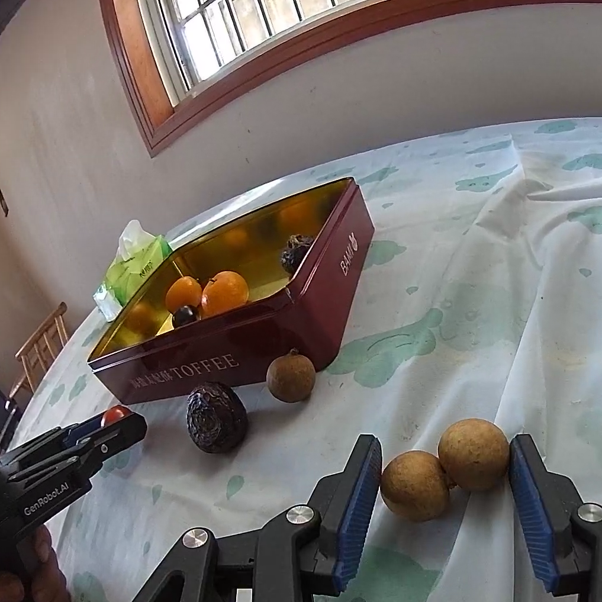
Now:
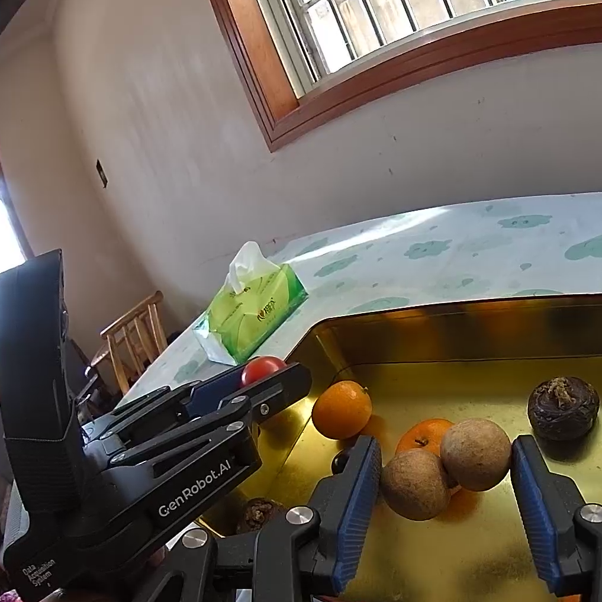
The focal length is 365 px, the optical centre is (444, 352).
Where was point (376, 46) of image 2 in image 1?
[239, 52]
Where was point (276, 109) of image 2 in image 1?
[154, 118]
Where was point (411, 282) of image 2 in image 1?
hidden
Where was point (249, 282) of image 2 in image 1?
[134, 253]
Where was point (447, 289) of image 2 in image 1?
hidden
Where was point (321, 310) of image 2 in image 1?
hidden
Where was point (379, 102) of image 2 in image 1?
[236, 102]
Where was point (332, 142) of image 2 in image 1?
[200, 141]
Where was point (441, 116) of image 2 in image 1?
[283, 107]
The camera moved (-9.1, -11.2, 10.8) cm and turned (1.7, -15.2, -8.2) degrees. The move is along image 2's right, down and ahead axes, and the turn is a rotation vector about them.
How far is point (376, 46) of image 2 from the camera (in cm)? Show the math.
Same point in image 1: (239, 52)
Lens distortion: too large to triangulate
Depth by eye ≈ 65.5 cm
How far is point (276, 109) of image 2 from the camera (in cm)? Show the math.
Same point in image 1: (154, 118)
Lens distortion: too large to triangulate
Depth by eye ≈ 66.7 cm
